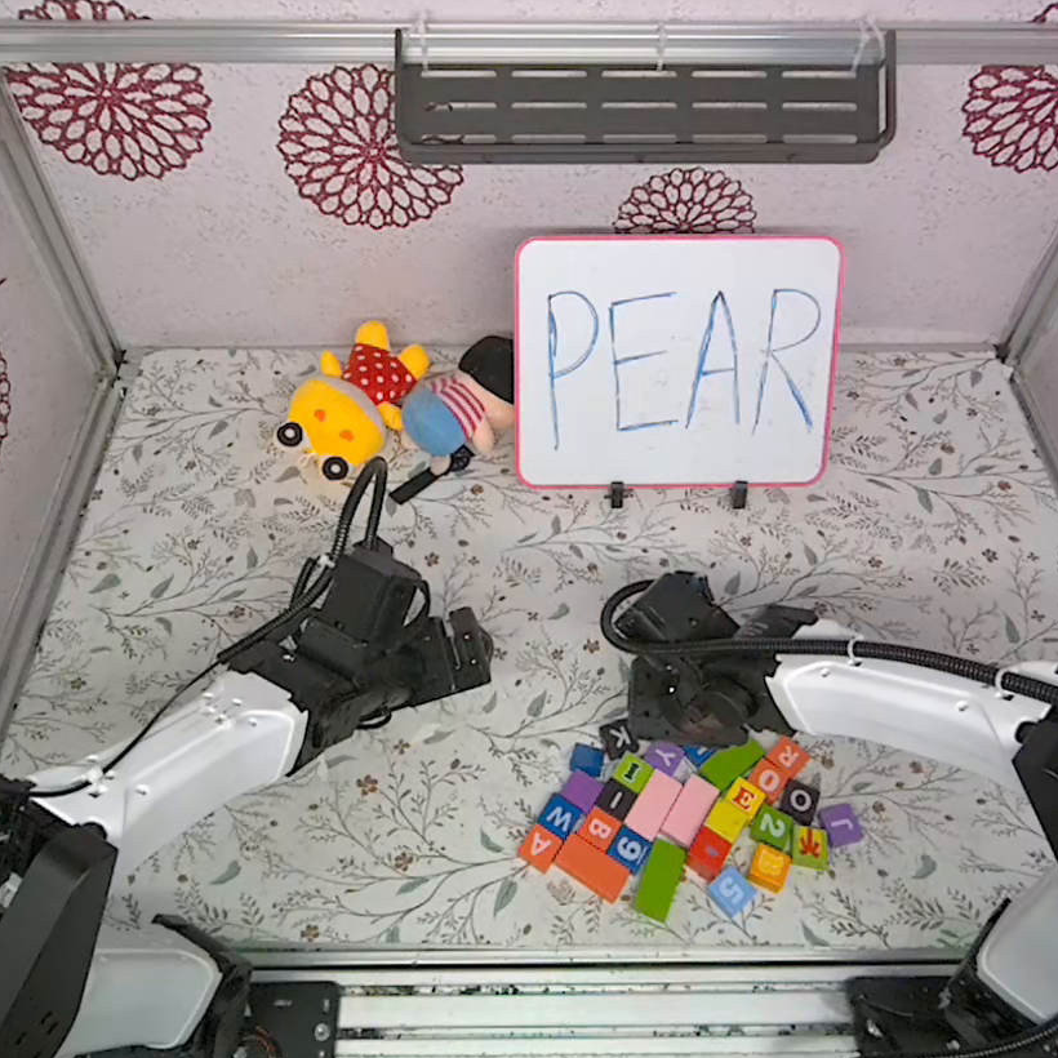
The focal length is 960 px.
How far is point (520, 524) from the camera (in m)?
1.07
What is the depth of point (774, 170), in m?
1.09
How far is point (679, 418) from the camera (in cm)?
105.6
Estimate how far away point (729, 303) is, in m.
1.03
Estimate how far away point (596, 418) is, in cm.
104.9
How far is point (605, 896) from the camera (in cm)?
82.0
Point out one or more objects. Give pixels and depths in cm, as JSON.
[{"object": "yellow E block", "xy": [730, 816], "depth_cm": 84.6}, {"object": "orange A block", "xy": [538, 847], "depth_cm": 83.6}, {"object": "green lower long block", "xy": [659, 879], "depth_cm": 83.2}, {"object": "yellow plush toy", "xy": [339, 417], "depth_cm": 107.6}, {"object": "pink framed whiteboard", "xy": [640, 360], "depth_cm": 103.4}, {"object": "blue W block", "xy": [559, 816], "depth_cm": 85.6}]
